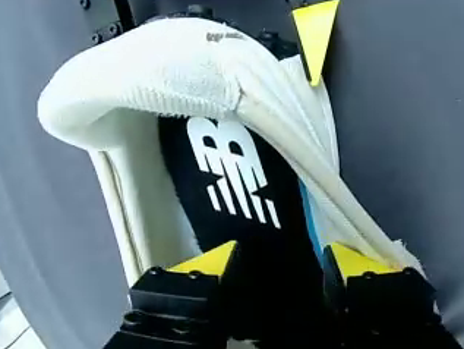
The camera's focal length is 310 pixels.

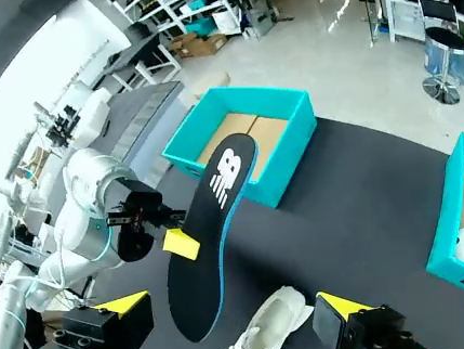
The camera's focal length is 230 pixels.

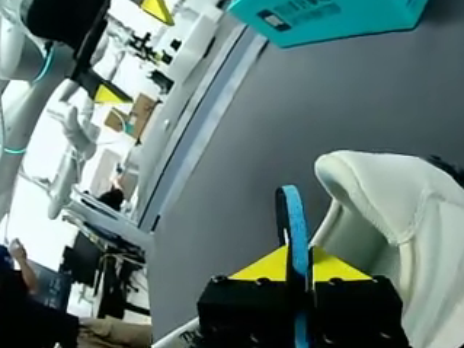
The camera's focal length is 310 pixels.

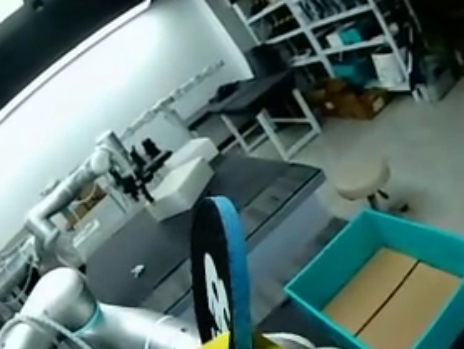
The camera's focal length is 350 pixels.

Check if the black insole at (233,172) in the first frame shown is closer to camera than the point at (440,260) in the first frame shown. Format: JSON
{"estimate": true}
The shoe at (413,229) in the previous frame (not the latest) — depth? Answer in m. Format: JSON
{"estimate_m": 0.090}
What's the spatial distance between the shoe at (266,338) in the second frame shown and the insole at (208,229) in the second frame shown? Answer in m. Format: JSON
{"estimate_m": 0.280}
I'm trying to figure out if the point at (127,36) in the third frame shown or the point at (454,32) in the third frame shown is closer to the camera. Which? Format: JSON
{"estimate": "point at (454,32) in the third frame shown"}
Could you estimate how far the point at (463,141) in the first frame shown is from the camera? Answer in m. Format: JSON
{"estimate_m": 0.130}
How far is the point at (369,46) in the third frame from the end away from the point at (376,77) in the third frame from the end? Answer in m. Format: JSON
{"estimate_m": 0.614}
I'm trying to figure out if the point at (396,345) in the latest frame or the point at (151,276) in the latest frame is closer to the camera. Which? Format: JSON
{"estimate": "point at (396,345) in the latest frame"}
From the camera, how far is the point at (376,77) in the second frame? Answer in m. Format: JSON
{"estimate_m": 1.608}
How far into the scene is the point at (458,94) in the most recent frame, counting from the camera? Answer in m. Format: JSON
{"estimate_m": 2.729}
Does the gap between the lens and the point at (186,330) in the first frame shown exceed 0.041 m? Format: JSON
{"estimate": true}
